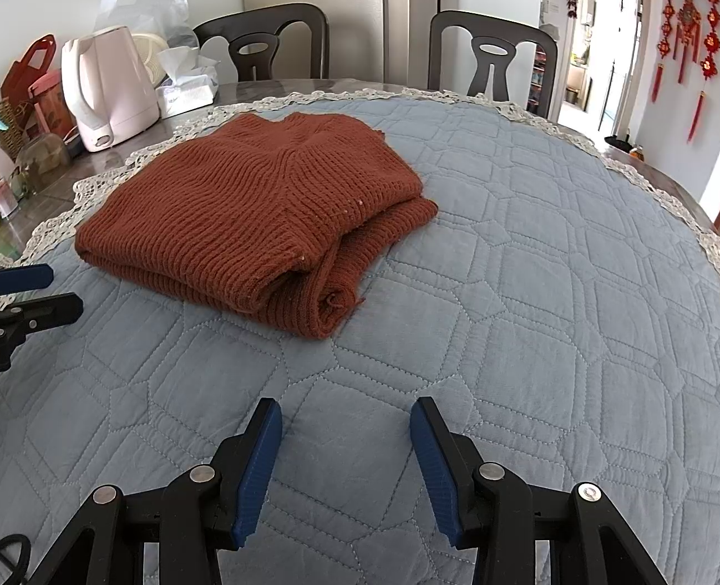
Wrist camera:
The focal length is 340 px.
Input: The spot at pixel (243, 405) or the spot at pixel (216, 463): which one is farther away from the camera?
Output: the spot at pixel (243, 405)
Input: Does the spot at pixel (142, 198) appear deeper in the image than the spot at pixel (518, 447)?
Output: yes
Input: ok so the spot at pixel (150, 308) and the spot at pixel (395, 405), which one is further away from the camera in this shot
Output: the spot at pixel (150, 308)
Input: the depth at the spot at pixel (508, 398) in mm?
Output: ~116 millimeters
